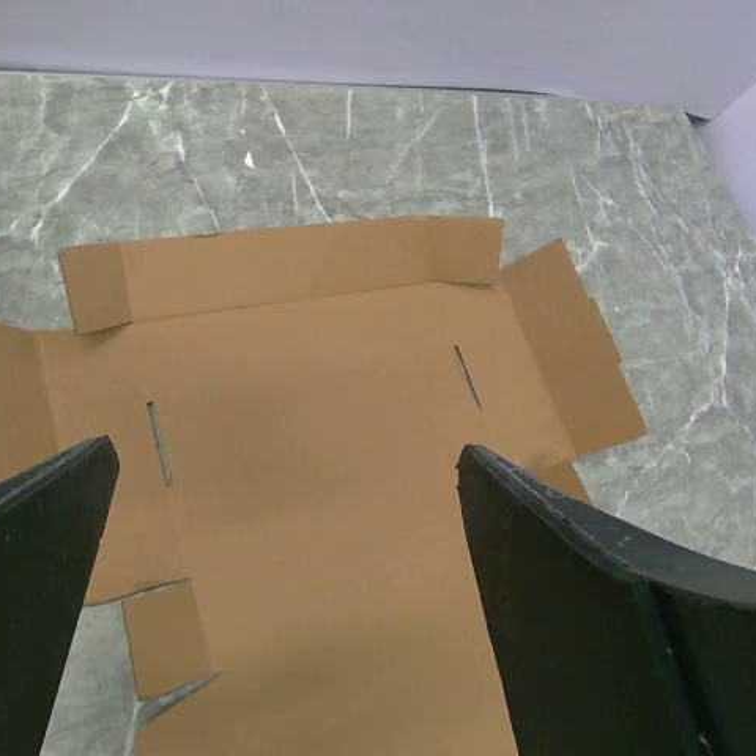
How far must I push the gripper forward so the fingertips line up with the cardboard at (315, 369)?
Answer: Looks like 0.230 m.
